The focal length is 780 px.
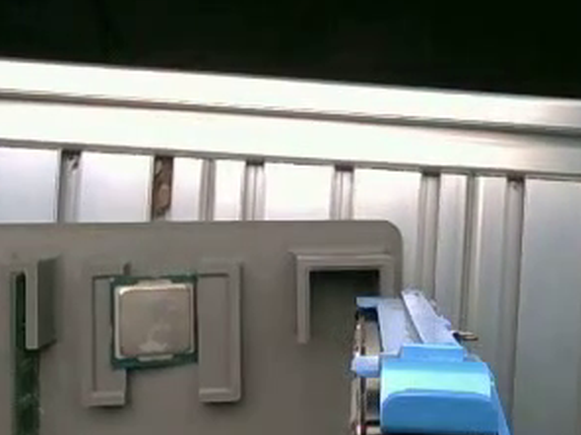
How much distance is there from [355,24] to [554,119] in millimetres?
876

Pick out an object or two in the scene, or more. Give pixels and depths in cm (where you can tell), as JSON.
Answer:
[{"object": "empty square holder", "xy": [345, 288]}, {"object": "processor chip", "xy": [154, 321], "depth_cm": 33.4}]

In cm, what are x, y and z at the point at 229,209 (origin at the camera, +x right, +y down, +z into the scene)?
(-2.6, -0.4, 35.0)

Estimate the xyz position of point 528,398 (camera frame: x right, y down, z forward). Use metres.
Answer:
(0.109, 0.083, 0.349)

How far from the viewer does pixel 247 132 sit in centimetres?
35.1

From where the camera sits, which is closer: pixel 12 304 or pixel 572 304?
pixel 12 304

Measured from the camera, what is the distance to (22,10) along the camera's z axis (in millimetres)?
1192

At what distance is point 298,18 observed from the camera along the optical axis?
118.7 centimetres

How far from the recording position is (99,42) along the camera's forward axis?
3.912 ft

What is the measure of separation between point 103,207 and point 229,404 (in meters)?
0.101

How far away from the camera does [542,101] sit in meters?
0.349

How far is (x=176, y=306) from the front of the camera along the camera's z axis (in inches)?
13.23

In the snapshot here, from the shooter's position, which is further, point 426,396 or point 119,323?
point 119,323

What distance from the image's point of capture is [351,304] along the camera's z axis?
1.116 ft

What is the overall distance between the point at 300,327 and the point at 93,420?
0.103 metres

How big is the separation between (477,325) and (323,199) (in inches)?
3.57

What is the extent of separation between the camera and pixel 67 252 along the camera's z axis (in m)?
0.342

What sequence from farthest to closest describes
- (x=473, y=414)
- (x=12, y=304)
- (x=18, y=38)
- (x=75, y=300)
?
(x=18, y=38) → (x=75, y=300) → (x=12, y=304) → (x=473, y=414)
